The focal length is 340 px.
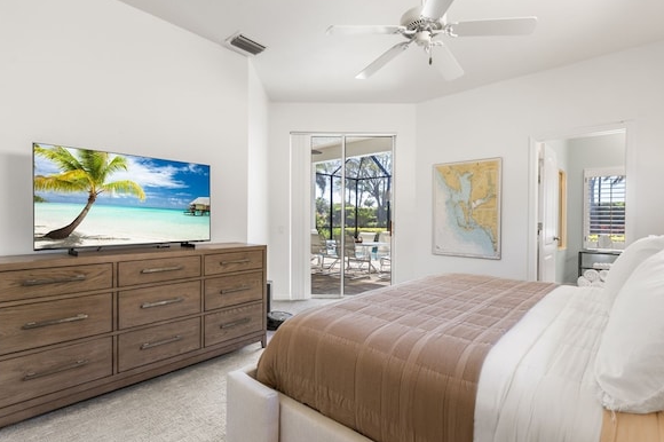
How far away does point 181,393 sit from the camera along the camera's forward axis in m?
2.30

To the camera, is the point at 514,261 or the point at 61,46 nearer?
the point at 61,46

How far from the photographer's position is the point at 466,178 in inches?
175

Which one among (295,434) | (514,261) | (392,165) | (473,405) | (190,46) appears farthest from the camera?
(392,165)

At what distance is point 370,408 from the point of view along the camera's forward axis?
121 centimetres

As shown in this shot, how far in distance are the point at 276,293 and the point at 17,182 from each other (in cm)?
324

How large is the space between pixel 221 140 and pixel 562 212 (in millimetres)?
4971

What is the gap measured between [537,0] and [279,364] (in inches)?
121

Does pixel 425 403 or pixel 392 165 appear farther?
pixel 392 165

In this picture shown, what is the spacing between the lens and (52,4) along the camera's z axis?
7.75 feet

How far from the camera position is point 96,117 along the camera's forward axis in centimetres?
258

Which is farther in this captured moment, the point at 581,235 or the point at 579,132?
the point at 581,235

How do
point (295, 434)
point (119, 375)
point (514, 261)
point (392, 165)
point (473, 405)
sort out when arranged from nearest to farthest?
point (473, 405)
point (295, 434)
point (119, 375)
point (514, 261)
point (392, 165)

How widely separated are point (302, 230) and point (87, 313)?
3.16 metres

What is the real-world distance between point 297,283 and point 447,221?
90.4 inches

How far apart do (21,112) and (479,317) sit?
303 cm

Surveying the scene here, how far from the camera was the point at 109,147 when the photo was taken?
2655 mm

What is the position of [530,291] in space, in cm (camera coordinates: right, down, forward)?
(130, 46, 222)

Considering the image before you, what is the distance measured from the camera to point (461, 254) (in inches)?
175

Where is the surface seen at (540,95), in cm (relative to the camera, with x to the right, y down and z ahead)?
(236, -142, 383)

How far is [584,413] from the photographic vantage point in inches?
34.4

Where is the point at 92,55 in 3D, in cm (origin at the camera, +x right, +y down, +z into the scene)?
(-178, -123, 255)

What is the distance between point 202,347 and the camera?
2616 millimetres
